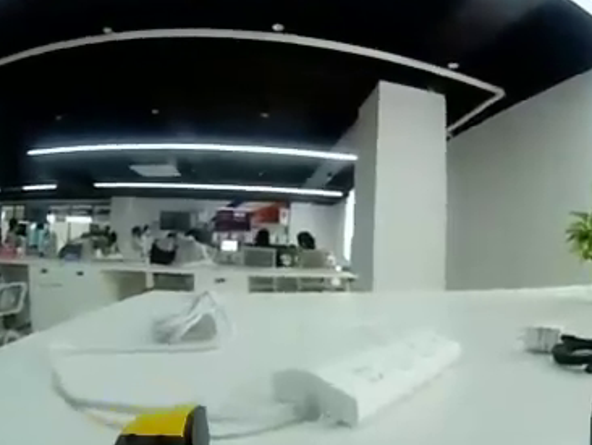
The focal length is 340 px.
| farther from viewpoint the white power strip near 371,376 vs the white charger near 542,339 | white charger |
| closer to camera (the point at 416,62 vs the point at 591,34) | point at 591,34 |
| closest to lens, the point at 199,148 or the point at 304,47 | point at 304,47 |
